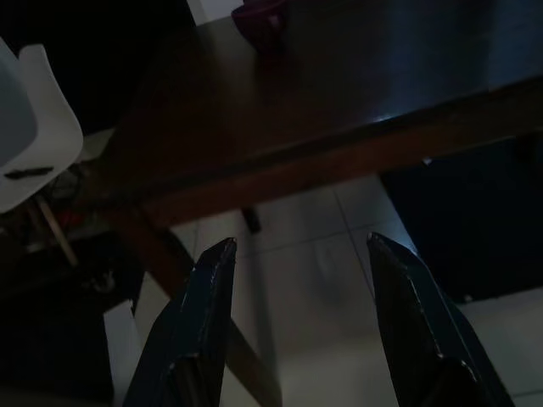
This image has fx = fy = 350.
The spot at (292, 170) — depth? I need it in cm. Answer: 33.9 cm.
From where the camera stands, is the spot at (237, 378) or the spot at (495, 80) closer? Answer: The spot at (495, 80).
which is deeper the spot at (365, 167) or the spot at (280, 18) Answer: The spot at (280, 18).
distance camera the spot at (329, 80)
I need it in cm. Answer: 40.4 cm.
